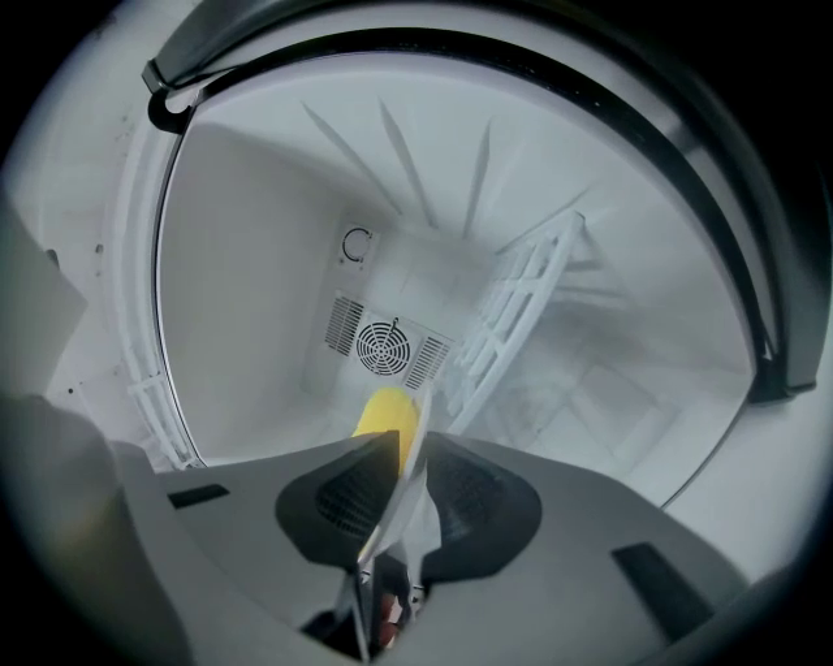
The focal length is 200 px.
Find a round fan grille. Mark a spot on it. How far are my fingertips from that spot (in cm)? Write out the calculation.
Where the fingertips would meet: at (399, 426), depth ≈ 10.7 cm
Round fan grille: at (383, 347), depth ≈ 27.4 cm
Ahead = object depth - fingertip depth = 27.4 - 10.7 = 16.7 cm
Right of the fingertips ≈ -3.3 cm
Down from the fingertips ≈ -3.3 cm
Straight-line distance = √(ahead² + right² + down²) = √(16.7² + (-3.3)² + (-3.3)²) = 17.3 cm
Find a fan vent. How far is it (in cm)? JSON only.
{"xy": [345, 315], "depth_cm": 27.9}
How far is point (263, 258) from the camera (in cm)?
16.5
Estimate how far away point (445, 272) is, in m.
0.238
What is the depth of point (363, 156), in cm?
9.4
